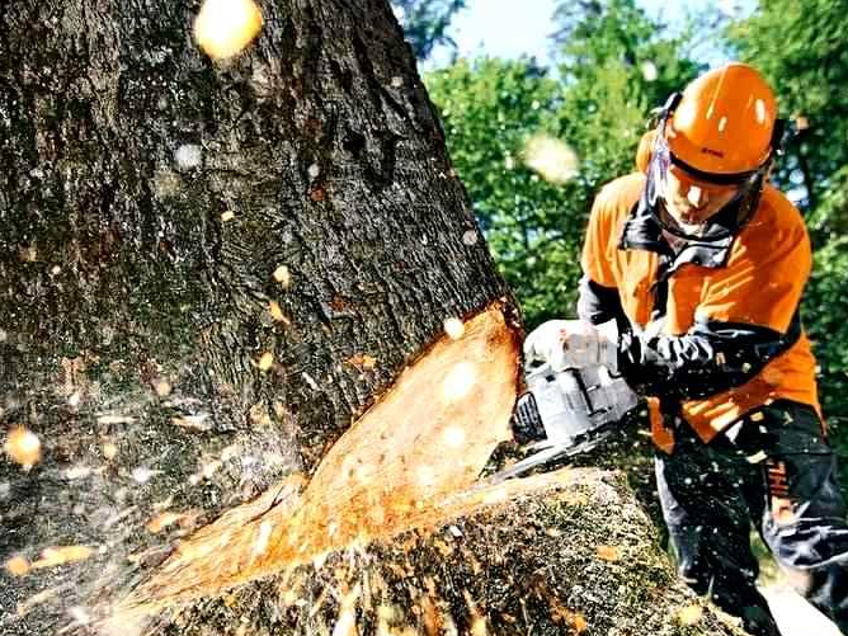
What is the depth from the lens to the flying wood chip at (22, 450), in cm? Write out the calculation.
Edges: (6, 436), (41, 457)
Physical size across the view ≈ 7.8 cm
Apparent size = √((41 − 6)² + (457 − 436)²) = 41 px
Focal length ≈ 660 px
Distance from the camera = focal length × physical size / apparent size = 660 × 7.8 / 41 = 125.6 cm
